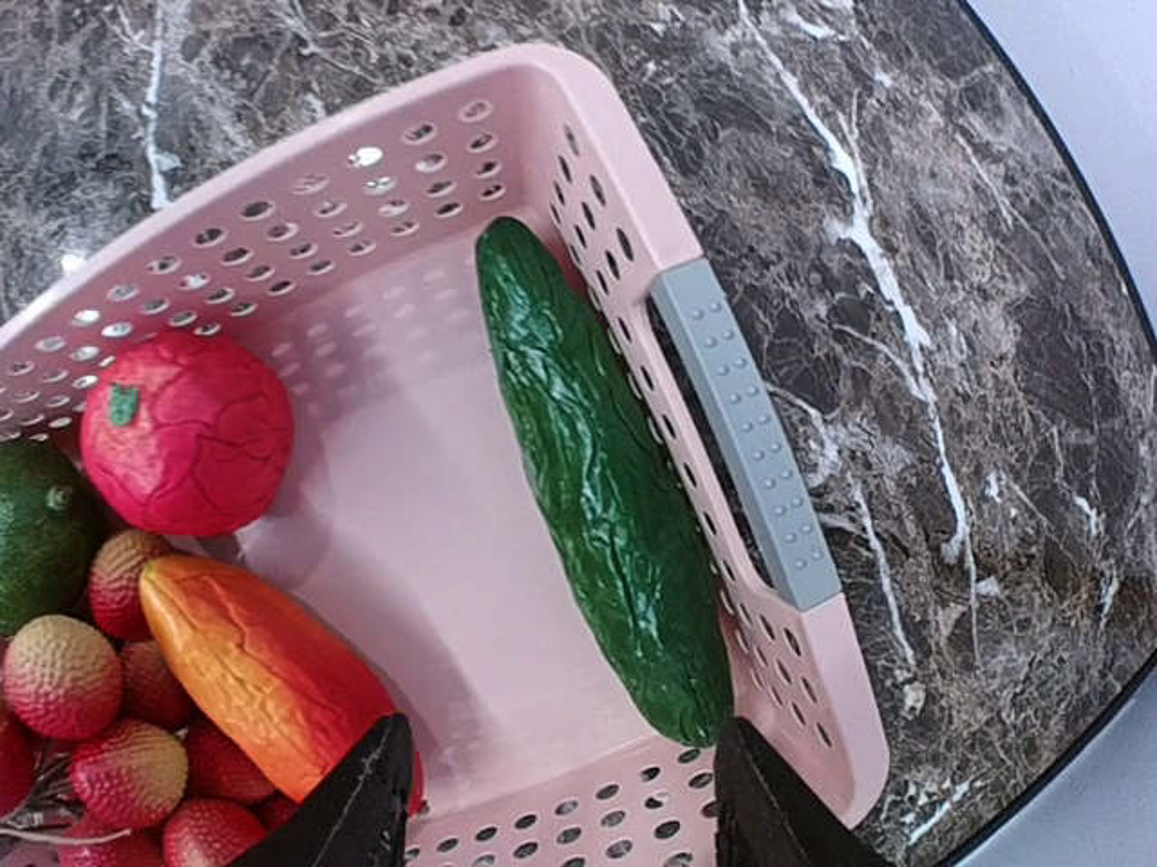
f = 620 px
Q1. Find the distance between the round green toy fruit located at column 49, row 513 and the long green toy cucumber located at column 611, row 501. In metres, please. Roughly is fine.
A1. 0.17 m.

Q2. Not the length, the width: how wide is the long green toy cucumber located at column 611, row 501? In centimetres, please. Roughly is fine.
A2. 4 cm.

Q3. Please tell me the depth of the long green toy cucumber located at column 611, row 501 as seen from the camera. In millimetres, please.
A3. 167 mm.

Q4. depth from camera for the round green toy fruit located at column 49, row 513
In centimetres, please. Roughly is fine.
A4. 15 cm.

